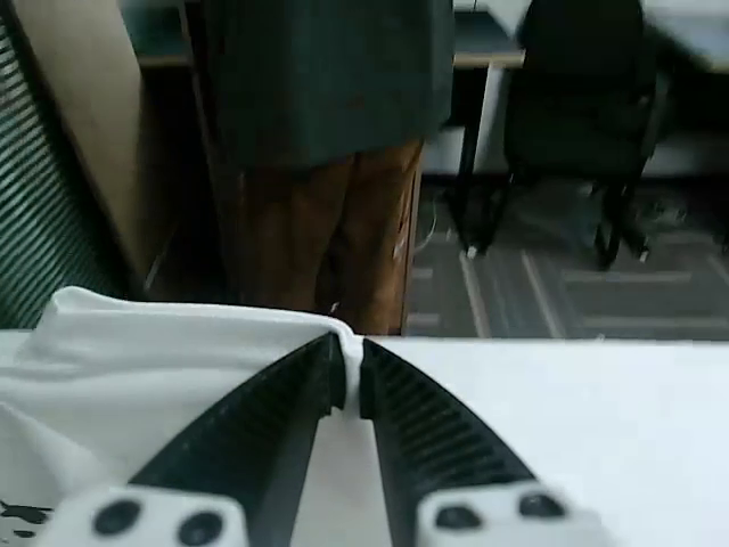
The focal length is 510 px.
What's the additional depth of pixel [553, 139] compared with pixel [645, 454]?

3.9 ft behind.

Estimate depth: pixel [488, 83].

The depth is 6.7 ft.

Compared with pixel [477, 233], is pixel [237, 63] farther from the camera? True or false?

false

